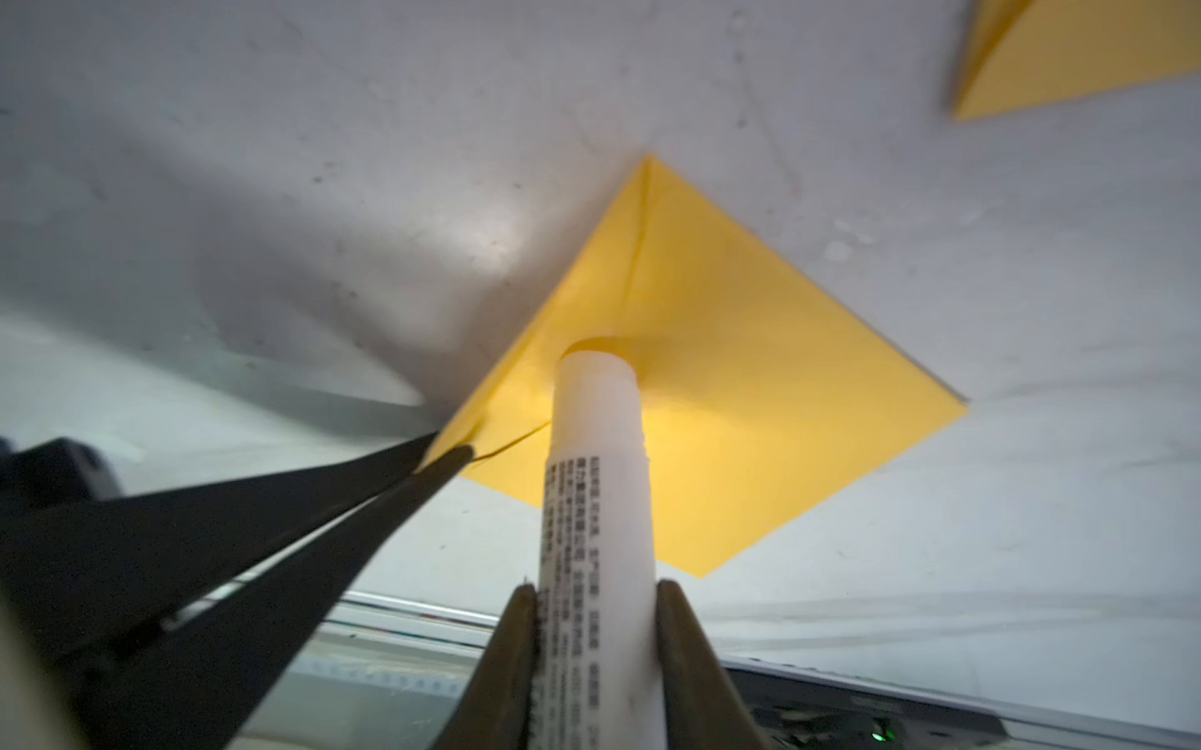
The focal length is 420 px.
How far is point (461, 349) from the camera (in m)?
0.11
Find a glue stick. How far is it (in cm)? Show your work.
Pixel: (595, 454)
Opposite edges: (540, 550), (653, 550)
Size in the image = 653 - 540 = 113 px
Actual size ≈ 2.3 cm
Distance from the camera = focal length × actual size / size in the image = 420 × 2.3 / 113 = 8.5 cm
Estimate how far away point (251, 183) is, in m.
0.09
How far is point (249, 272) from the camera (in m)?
0.10
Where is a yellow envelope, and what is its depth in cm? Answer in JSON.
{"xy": [749, 389], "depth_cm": 11.5}
